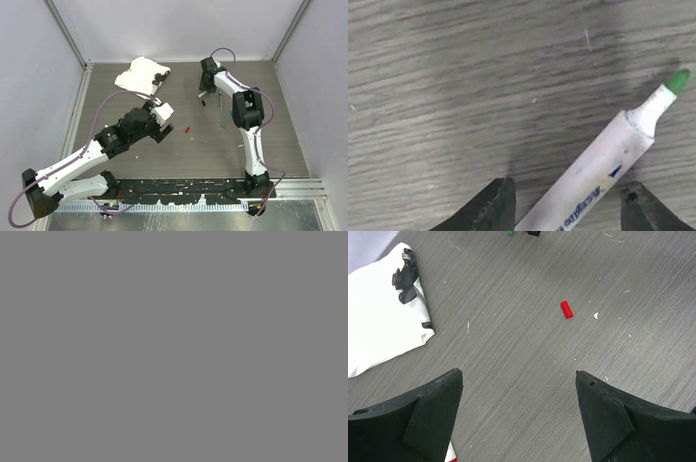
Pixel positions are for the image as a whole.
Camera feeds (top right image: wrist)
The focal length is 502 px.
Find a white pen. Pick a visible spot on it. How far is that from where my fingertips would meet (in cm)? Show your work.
Where the fingertips would meet: pixel (564, 192), depth ~ 14.9 cm
White pen: pixel (600, 178), depth ~ 14.1 cm
Forward = object depth - fingertip depth = 14.1 - 14.9 = -0.8 cm
Right of the fingertips ~ 1.0 cm
Down from the fingertips ~ -0.5 cm
Straight-line distance = sqrt(forward**2 + right**2 + down**2) = sqrt((-0.8)**2 + 1.0**2 + (-0.5)**2) = 1.4 cm
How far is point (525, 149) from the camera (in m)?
0.151
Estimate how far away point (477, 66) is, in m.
0.143
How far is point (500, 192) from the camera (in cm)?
13.3
